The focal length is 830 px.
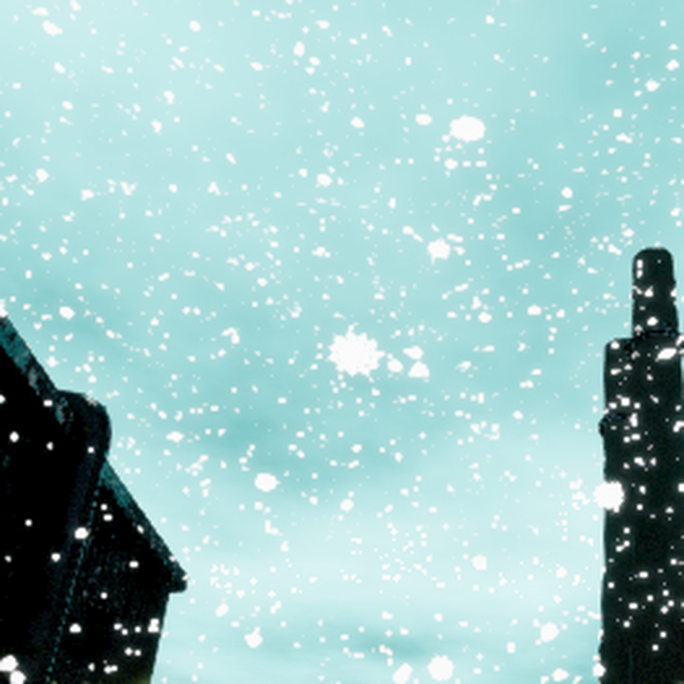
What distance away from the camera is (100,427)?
24965mm

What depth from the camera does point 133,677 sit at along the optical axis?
3133cm

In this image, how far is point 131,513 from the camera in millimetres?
29128

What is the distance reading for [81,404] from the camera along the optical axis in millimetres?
25356

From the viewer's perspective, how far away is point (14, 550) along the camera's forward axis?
23594mm
